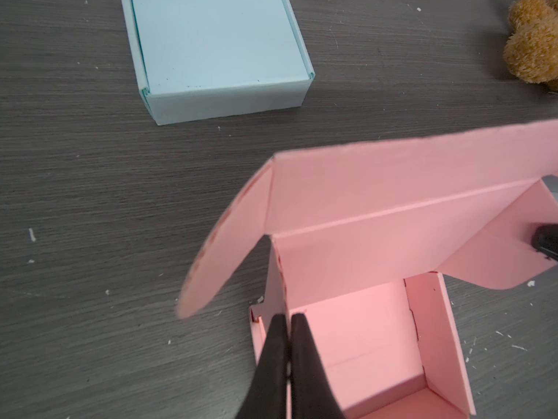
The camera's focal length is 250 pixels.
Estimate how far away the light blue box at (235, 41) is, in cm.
22.5
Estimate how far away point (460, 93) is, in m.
0.351
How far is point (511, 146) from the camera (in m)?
0.086
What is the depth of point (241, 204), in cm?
6.6
